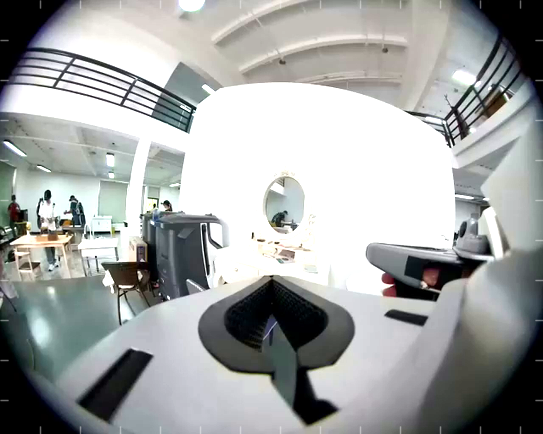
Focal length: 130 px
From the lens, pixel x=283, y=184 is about 126 cm away.
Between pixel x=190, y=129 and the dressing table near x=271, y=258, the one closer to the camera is the dressing table near x=271, y=258.
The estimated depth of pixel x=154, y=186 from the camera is 480 cm.
